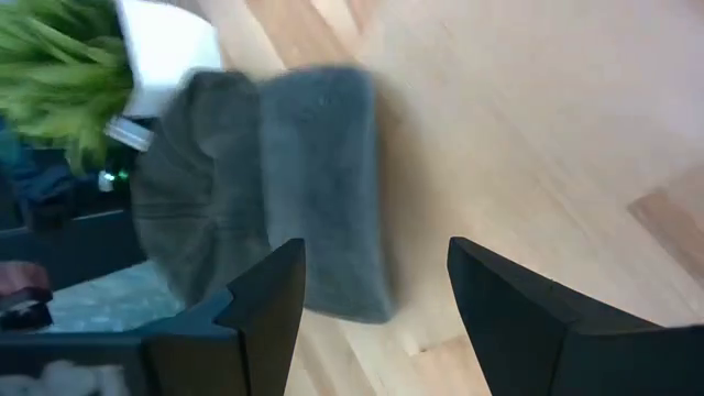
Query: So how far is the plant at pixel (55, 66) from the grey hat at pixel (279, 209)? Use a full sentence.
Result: The actual distance between the plant at pixel (55, 66) and the grey hat at pixel (279, 209) is close to 168 mm.
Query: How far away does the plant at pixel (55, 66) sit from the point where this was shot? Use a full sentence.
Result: The plant at pixel (55, 66) lies at roughly 217 mm from the camera.
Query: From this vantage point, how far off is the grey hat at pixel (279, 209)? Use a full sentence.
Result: The scene depth at the grey hat at pixel (279, 209) is 194 mm.
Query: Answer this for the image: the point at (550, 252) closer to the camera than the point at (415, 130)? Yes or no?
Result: yes
